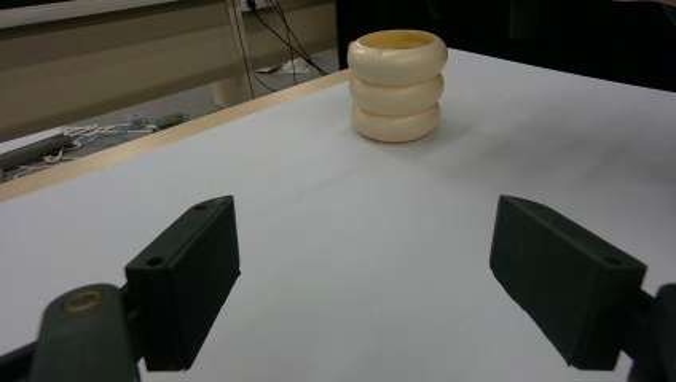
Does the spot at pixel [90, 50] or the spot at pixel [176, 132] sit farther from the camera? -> The spot at pixel [90, 50] is further.
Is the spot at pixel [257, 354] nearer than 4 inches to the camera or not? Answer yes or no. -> No.
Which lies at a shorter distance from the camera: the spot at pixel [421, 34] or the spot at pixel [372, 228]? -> That's the spot at pixel [372, 228].
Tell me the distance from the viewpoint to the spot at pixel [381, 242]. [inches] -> 10.5 inches from the camera.
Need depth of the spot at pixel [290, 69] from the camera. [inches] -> Maybe 68.3 inches.
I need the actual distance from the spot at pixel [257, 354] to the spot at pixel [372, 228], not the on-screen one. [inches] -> It's about 5.0 inches.
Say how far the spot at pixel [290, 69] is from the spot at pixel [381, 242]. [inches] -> ~64.1 inches
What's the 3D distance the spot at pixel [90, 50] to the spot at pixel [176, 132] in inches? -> Straight line: 40.3 inches.
